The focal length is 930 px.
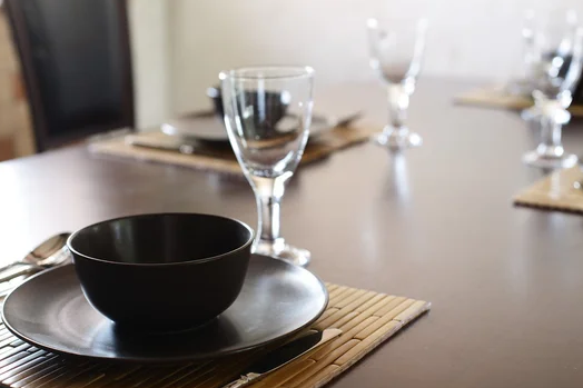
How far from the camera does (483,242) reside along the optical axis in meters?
0.92

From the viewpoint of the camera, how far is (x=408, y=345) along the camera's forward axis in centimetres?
67

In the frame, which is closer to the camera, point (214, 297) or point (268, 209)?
point (214, 297)

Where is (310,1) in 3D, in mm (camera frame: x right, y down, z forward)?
(70, -694, 3353)

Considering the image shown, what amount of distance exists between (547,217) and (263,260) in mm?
398

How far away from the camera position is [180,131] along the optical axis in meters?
1.33

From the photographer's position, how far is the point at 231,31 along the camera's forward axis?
3.57m

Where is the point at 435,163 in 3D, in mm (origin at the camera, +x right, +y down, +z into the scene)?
(198, -41, 1278)

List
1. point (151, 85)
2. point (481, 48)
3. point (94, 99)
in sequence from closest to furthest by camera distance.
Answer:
1. point (94, 99)
2. point (481, 48)
3. point (151, 85)

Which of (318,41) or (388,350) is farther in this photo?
(318,41)

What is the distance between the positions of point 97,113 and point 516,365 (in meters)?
1.51

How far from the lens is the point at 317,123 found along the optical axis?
1.43 metres

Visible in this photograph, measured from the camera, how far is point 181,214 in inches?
28.1

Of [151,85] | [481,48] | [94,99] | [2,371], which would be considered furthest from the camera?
[151,85]

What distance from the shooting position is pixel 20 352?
63cm

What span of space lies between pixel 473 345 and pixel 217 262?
20 centimetres

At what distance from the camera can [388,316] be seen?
2.34 feet

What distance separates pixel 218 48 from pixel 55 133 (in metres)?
1.83

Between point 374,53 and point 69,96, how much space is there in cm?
75

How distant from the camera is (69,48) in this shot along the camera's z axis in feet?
6.33

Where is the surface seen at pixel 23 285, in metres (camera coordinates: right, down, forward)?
(-0.20, 0.07, 0.69)

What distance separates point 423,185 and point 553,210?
182mm
